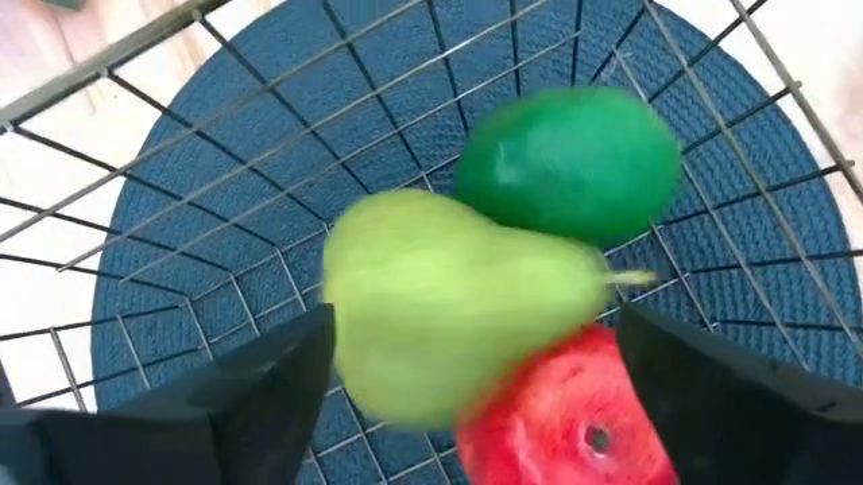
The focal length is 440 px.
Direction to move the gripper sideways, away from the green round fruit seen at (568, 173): left.
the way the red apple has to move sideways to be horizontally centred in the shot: left.
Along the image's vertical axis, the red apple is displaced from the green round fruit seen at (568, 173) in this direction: down.
